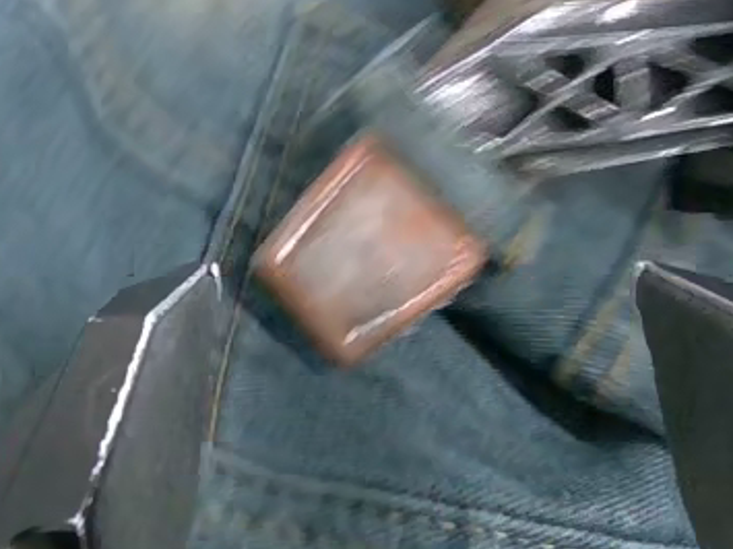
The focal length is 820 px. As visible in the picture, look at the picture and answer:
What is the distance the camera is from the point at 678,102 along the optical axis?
13.2cm

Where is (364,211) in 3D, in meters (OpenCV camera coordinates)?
(-0.001, -0.010, 0.126)

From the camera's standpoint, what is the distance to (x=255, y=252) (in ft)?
0.42

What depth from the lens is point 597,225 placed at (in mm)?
162

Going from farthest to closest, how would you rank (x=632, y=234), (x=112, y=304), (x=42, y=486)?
(x=632, y=234) > (x=112, y=304) > (x=42, y=486)

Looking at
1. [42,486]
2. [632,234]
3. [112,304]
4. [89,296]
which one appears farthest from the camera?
[632,234]

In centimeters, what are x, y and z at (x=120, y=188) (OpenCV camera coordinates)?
(-4.0, -1.4, 12.9)

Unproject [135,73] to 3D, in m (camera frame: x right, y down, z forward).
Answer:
(-0.043, -0.037, 0.147)

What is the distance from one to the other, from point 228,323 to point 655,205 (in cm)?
10.0

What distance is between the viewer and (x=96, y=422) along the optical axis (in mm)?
66

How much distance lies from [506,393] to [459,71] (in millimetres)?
55

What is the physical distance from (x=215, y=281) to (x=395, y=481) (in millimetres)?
48

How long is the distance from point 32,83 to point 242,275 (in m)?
0.05

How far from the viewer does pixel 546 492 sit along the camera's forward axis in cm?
13.4

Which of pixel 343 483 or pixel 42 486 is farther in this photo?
pixel 343 483

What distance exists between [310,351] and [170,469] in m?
0.05

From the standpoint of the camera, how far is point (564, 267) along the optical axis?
0.15m

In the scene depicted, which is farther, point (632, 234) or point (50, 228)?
point (632, 234)

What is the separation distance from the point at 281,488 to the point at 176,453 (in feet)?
0.14

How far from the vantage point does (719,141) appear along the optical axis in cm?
14.0

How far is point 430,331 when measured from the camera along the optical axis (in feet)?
0.46

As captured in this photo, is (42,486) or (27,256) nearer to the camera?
(42,486)

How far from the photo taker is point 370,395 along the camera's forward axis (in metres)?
0.13
